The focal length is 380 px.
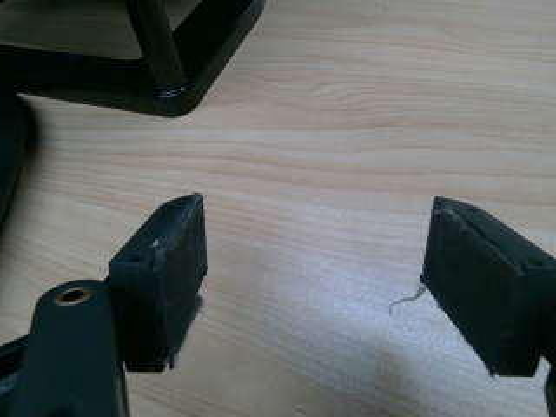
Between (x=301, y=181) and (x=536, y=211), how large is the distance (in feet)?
0.32

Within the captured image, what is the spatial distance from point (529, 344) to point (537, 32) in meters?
0.24

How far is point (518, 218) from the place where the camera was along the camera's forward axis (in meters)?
0.15

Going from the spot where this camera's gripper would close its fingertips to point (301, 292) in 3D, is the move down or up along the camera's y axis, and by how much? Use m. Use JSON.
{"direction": "down", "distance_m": 0.024}

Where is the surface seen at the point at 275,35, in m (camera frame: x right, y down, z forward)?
(-0.002, -0.114, 0.248)

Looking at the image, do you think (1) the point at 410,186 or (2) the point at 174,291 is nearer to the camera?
(2) the point at 174,291

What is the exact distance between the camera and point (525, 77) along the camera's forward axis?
0.20 meters

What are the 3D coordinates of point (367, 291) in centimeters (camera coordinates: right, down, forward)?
(3.3, 3.0, 13.7)

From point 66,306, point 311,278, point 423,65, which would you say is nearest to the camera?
point 66,306

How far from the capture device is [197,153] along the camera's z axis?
0.19 meters

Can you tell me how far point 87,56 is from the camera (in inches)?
8.82

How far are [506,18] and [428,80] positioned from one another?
8.9 centimetres

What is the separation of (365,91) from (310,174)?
0.07 meters

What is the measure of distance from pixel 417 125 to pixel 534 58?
0.306ft

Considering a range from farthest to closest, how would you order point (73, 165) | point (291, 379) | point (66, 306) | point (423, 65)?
point (423, 65), point (73, 165), point (291, 379), point (66, 306)

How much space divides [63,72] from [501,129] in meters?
0.24

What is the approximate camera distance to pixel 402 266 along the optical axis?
0.14 m

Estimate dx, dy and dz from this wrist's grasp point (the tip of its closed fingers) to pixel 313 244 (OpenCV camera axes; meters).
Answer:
(0.003, 0.008, 0.038)

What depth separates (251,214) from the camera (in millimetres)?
162

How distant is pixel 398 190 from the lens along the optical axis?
0.536 ft

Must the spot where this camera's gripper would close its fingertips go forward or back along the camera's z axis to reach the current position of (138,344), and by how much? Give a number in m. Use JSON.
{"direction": "back", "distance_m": 0.040}

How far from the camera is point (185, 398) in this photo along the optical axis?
0.394 feet

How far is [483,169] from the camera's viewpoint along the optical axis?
166 mm

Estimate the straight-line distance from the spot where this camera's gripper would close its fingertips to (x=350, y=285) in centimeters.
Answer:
3.8

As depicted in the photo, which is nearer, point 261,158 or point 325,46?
point 261,158

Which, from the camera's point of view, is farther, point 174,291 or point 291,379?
point 291,379

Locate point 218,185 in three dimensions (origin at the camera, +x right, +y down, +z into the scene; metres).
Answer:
(-0.027, -0.011, 0.174)
